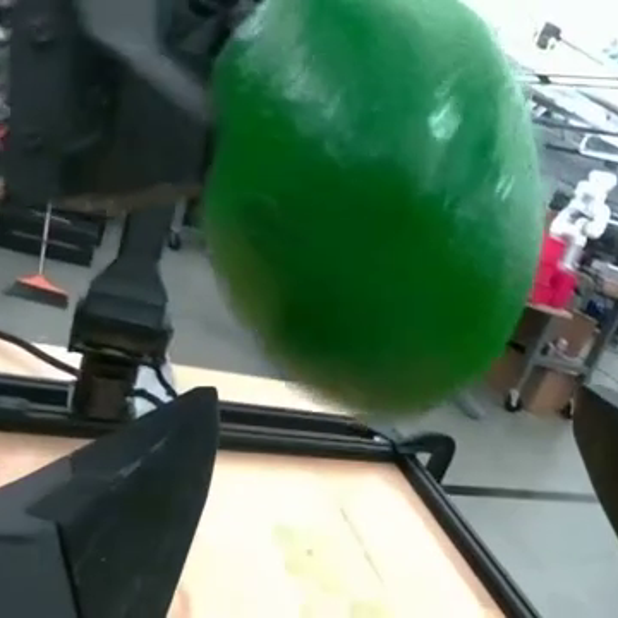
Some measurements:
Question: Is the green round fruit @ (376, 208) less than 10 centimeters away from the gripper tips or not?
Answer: yes

